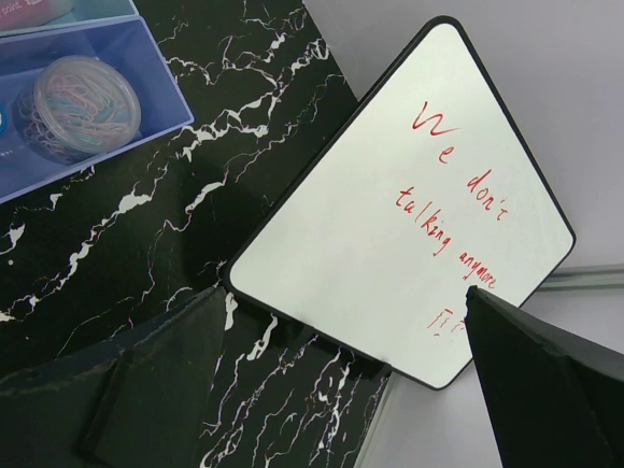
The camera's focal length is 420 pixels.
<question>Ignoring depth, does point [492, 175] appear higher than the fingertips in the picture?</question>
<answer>Yes</answer>
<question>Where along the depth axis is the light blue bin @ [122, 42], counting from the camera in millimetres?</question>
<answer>295 millimetres</answer>
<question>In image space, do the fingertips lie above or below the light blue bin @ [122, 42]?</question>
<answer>Below</answer>
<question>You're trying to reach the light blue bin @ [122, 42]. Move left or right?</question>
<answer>Left</answer>
